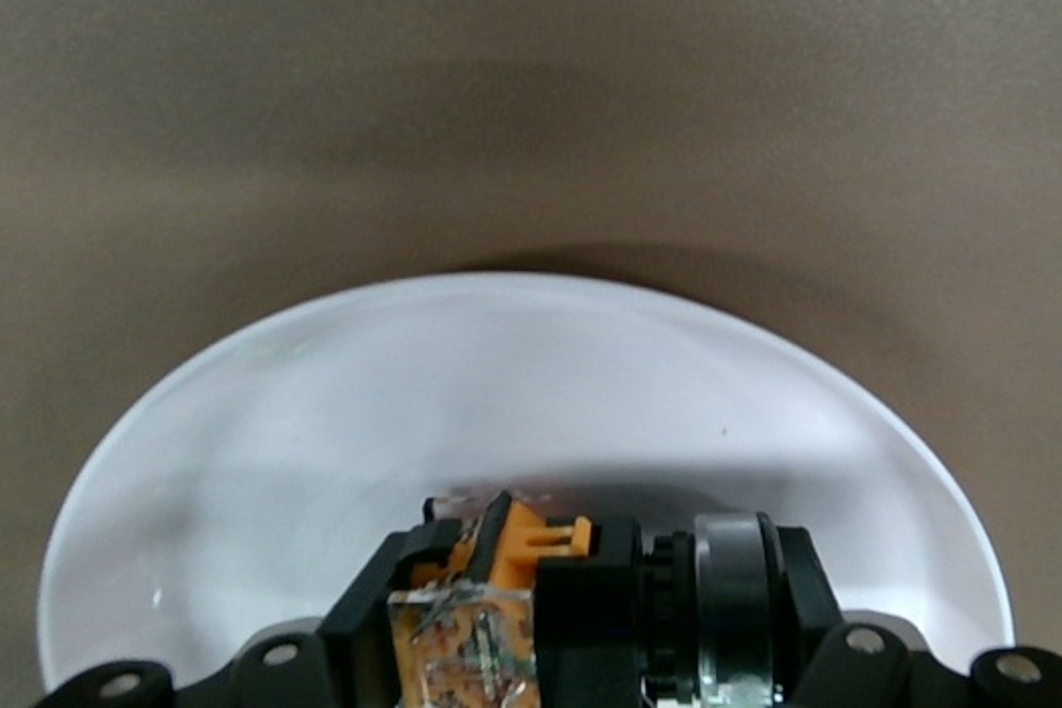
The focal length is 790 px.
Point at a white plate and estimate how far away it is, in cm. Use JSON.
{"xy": [245, 488], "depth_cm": 15.1}
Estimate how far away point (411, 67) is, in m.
0.13
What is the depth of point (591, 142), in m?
0.13
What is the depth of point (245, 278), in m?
0.14
